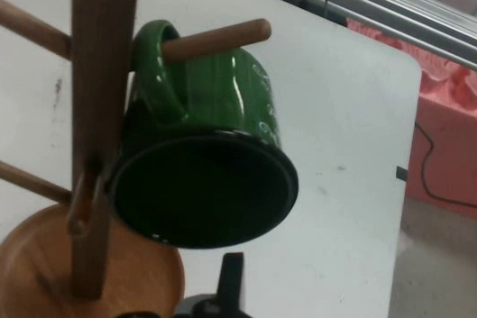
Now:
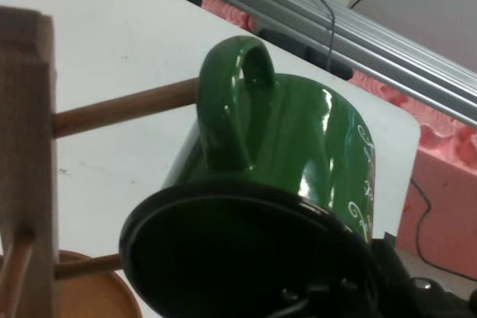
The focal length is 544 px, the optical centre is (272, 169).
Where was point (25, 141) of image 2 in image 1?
[108, 70]
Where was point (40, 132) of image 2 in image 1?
[123, 62]
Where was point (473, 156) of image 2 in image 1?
[468, 97]
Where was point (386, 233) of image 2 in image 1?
[397, 167]
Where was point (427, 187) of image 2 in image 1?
[429, 131]
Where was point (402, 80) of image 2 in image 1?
[397, 26]
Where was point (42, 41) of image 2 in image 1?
out of view
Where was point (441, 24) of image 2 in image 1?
out of view
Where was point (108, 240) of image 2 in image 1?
hidden
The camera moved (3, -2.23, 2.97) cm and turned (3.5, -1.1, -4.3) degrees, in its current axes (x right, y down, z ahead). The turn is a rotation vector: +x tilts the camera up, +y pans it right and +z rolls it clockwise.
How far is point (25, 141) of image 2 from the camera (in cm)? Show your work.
In image 1: (108, 70)
Lens distortion: small
With the camera's turn undone = (108, 70) rotated by (-3.5, 1.1, 4.3) degrees = (127, 93)
Disparity in x = 127 - 25 = 102 px
Pixels from centre = 127 - 272 = -145 px
Depth = (focal length * move right - pixels from centre * move ahead) / disparity = (544 * 3 - (-145) * 2.97) / 102 = (1632 - (-430.65)) / 102 = 2062.65 / 102 = 20.2 cm
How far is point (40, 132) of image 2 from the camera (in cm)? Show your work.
In image 1: (123, 62)
Lens distortion: small
With the camera's turn undone = (123, 62) rotated by (-3.5, 1.1, 4.3) degrees = (143, 86)
Disparity in x = 143 - 40 = 103 px
Pixels from centre = 143 - 272 = -129 px
Depth = (focal length * move right - pixels from centre * move ahead) / disparity = (544 * 3 - (-129) * 2.97) / 103 = (1632 - (-383.13)) / 103 = 2015.13 / 103 = 19.6 cm
